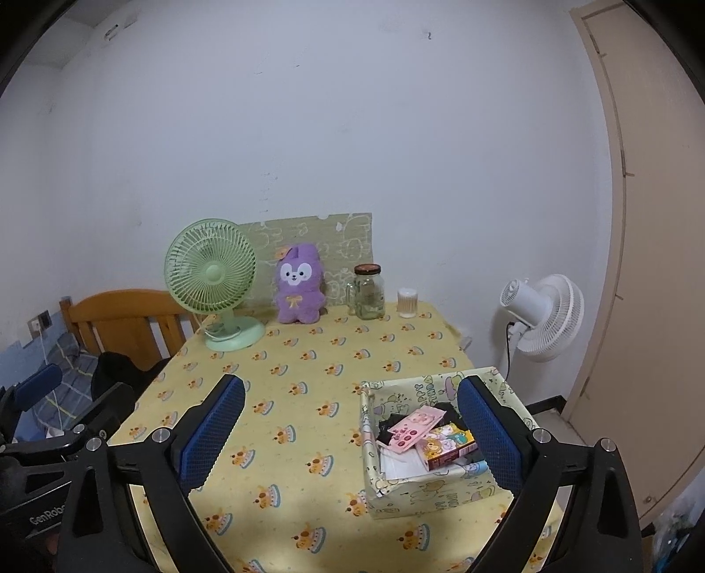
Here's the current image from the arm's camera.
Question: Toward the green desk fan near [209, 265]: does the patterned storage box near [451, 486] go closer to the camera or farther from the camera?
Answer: farther

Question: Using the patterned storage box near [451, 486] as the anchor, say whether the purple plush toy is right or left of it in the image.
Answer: left

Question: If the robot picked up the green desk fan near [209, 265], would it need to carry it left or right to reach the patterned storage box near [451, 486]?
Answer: right

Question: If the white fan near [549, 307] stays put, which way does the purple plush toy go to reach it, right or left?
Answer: right

